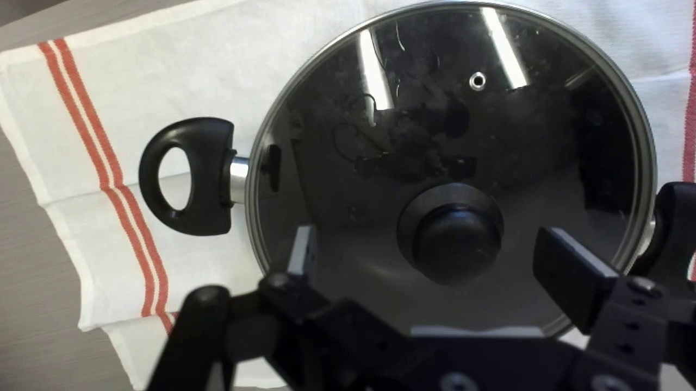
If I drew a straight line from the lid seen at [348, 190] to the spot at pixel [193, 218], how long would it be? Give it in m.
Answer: 0.112 meters
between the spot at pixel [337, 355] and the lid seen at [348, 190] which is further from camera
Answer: the lid seen at [348, 190]
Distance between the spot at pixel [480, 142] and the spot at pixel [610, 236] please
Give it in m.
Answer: 0.103 meters
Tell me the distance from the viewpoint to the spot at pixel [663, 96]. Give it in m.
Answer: 0.335 meters
